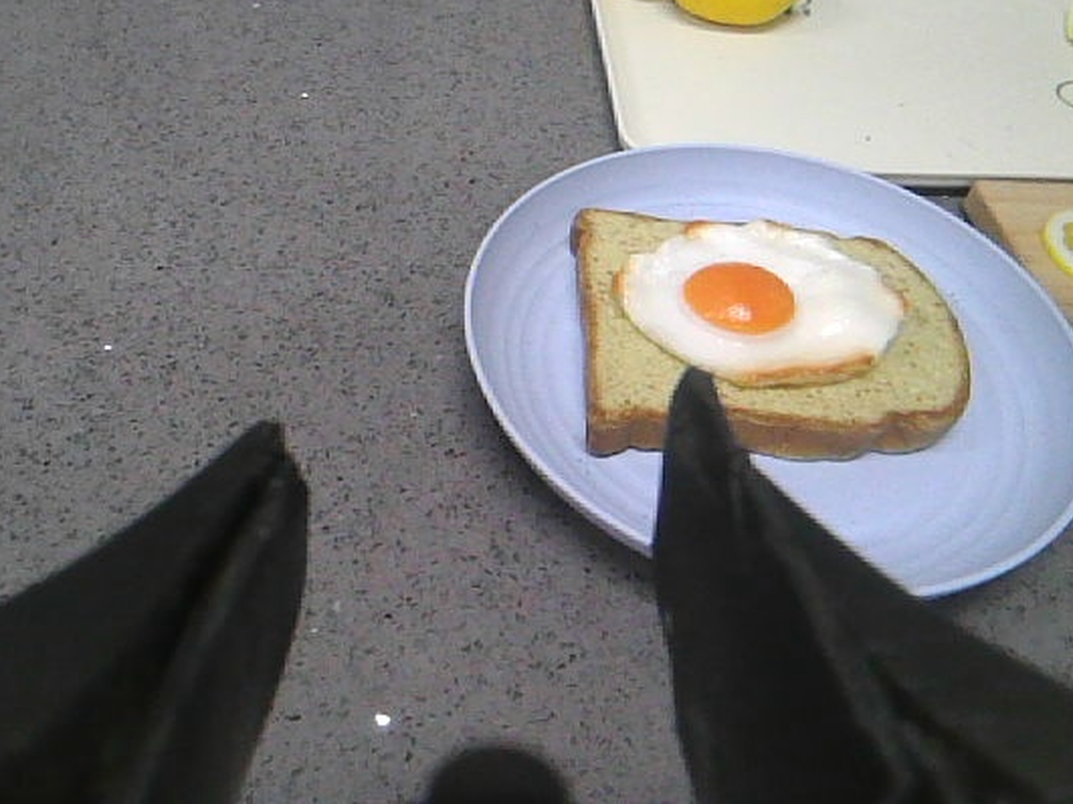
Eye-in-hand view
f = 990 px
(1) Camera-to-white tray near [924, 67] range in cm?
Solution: 57.2 cm
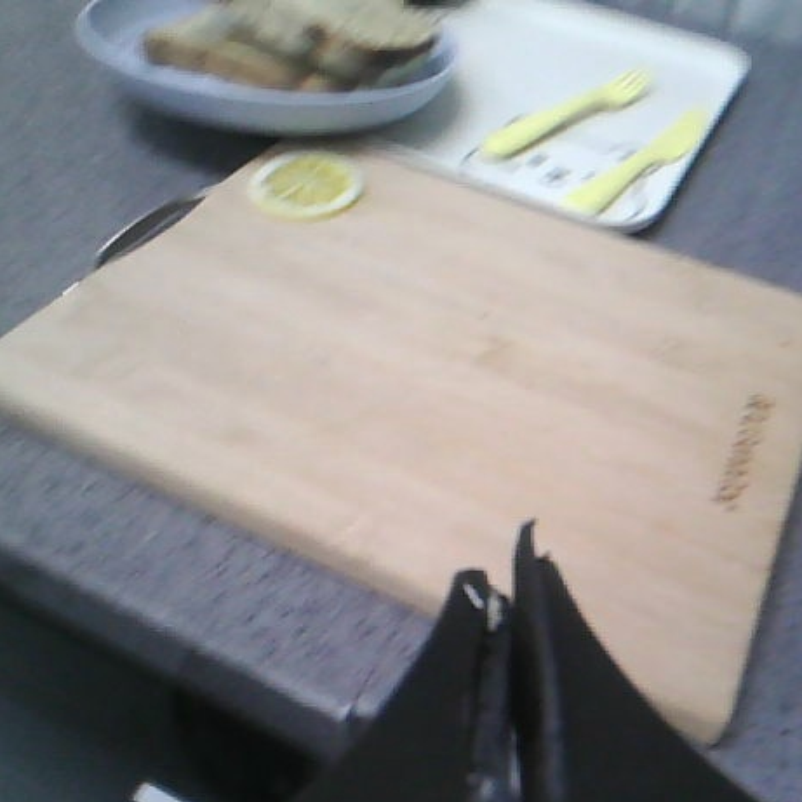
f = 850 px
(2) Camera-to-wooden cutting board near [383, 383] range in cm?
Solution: 36.7 cm
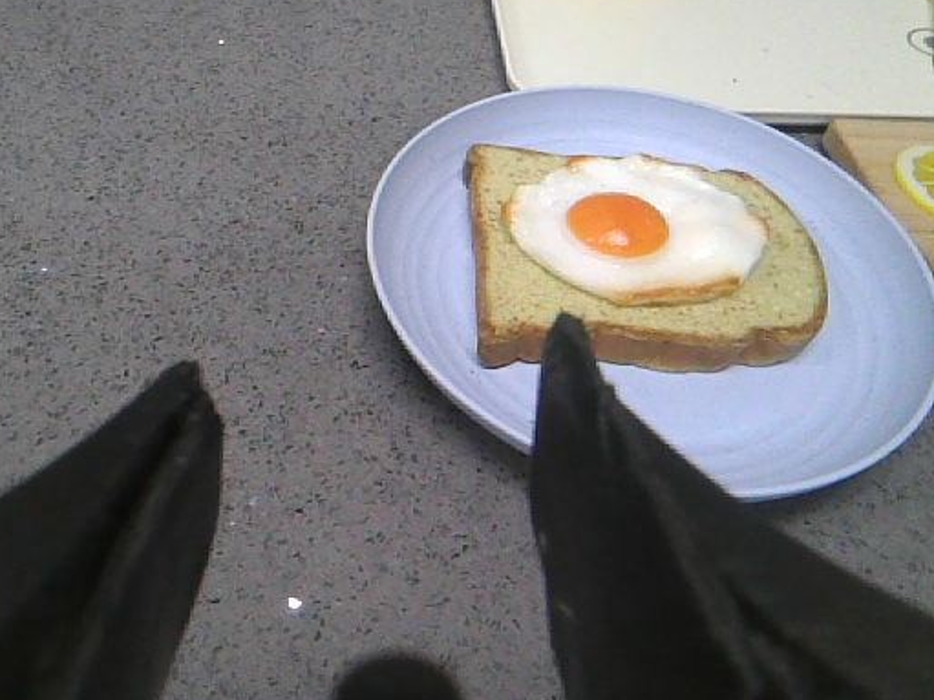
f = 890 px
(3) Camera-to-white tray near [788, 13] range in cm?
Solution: 56.8 cm
